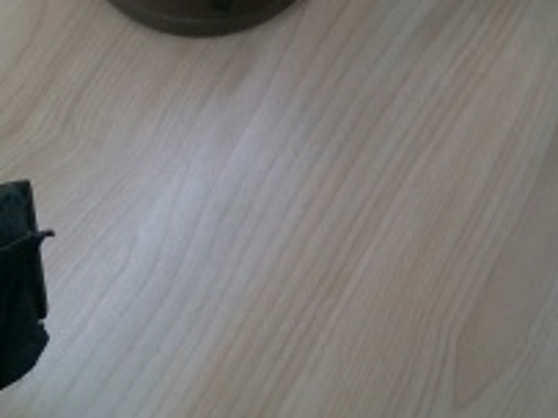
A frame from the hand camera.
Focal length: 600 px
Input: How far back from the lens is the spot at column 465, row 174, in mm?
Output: Around 234mm.
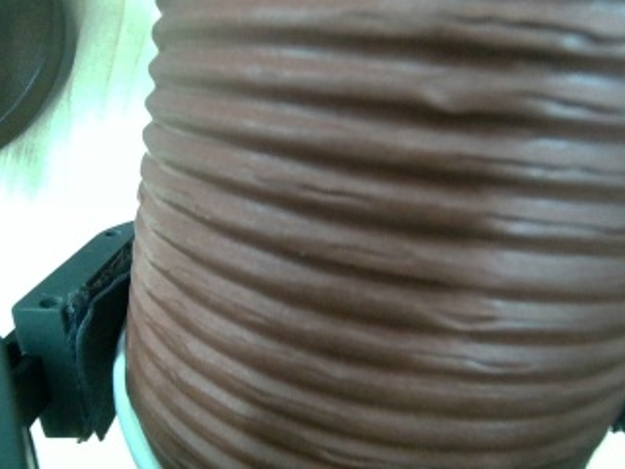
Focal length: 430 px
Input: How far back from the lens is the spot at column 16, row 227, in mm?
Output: Around 148mm.
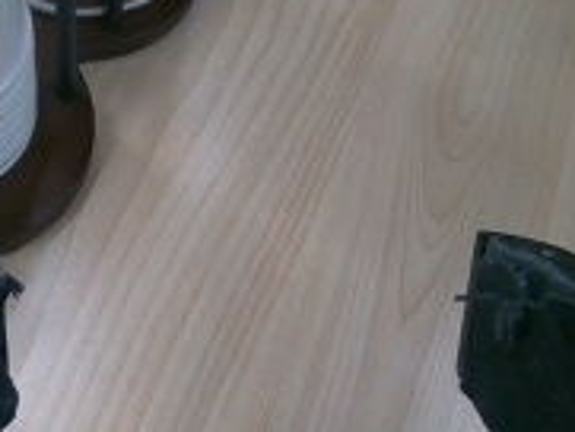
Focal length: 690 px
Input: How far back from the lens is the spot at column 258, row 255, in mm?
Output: Around 260mm.
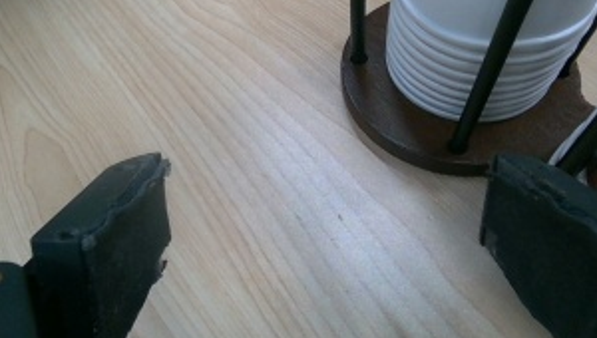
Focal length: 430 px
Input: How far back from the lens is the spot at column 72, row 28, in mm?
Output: Around 258mm.
